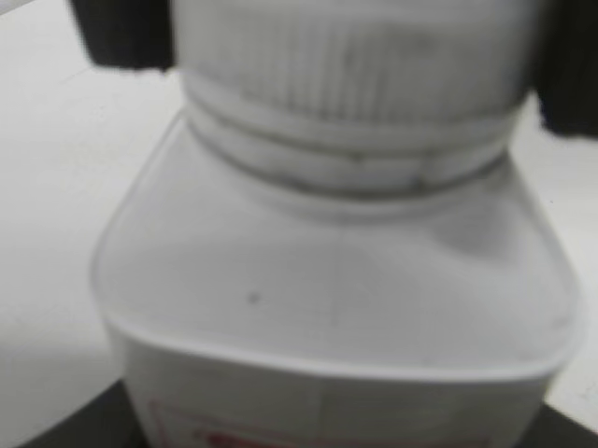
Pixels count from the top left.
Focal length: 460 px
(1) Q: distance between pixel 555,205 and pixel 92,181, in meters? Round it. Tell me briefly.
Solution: Pixel 92,181 lies at a distance from pixel 555,205 of about 0.21m.
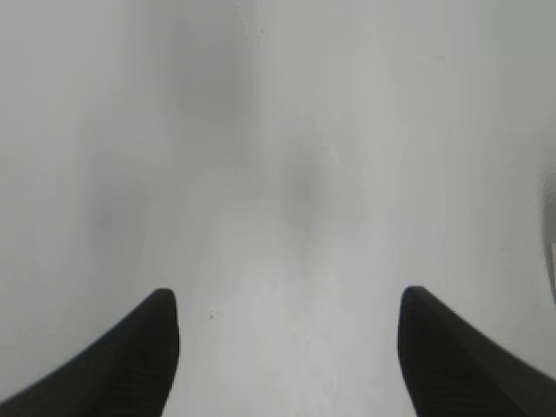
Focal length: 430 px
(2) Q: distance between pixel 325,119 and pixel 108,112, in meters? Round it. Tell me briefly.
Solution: Pixel 108,112 lies at a distance from pixel 325,119 of about 0.15m.
